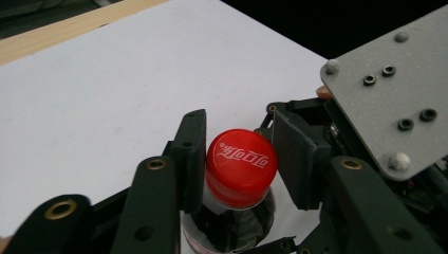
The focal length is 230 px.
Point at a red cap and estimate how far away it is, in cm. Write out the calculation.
Pixel: (230, 175)
Edge pixels: (208, 152), (269, 183)
Span in the image = sqrt((269 - 208)^2 + (183 - 152)^2) = 68 px
Physical span ≈ 2.7 cm
Distance = focal length * physical span / span in the image = 230 * 2.7 / 68 = 9.1 cm
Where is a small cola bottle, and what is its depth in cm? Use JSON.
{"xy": [226, 230], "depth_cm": 13.0}
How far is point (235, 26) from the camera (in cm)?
47.4
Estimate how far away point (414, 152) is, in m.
0.082
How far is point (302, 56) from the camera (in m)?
0.450
